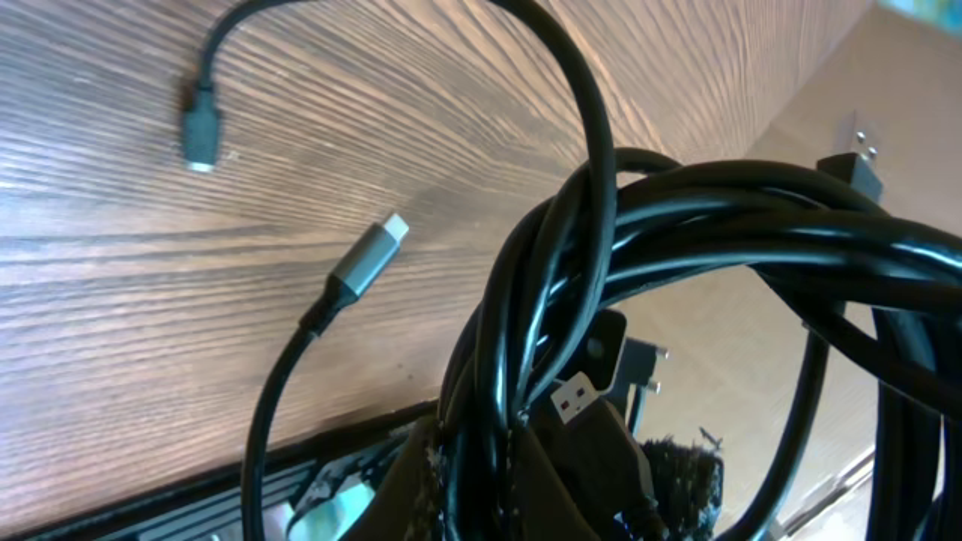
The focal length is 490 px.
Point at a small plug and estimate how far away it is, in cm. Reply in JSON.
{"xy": [202, 117], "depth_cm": 17.5}
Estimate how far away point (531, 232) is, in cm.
8.5
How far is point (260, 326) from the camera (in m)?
0.27
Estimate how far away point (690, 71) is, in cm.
44.5
